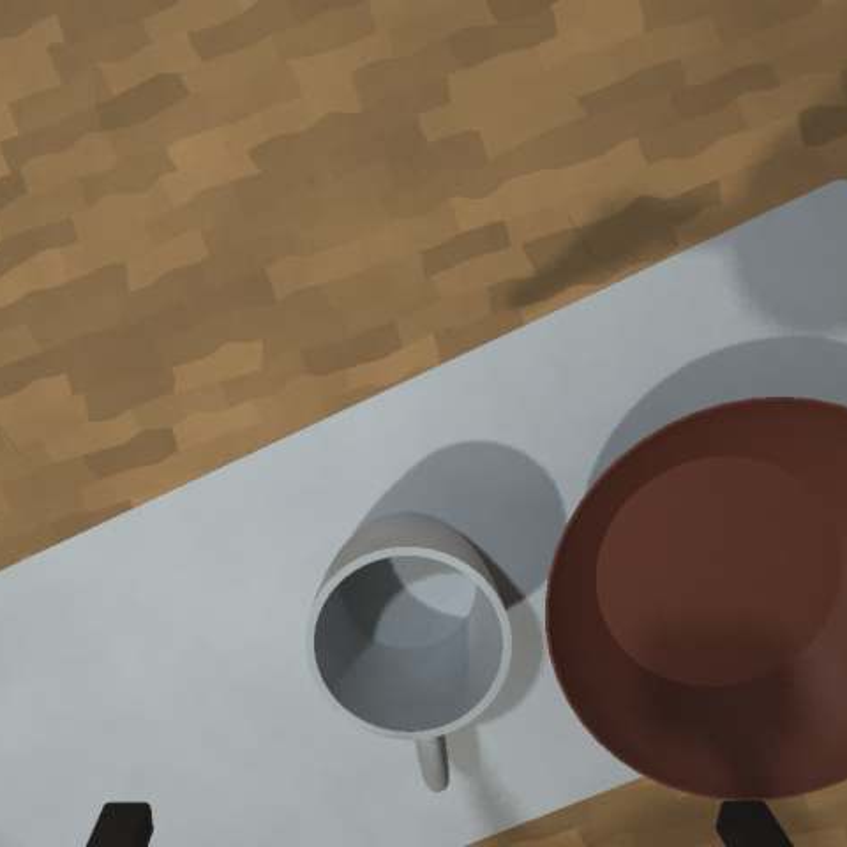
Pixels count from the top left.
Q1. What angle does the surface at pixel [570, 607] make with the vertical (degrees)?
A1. 40°

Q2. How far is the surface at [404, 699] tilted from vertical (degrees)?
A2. 2°

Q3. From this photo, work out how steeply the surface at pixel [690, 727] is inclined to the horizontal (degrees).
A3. 49°

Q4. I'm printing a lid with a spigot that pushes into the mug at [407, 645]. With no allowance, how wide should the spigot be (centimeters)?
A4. 6.8cm

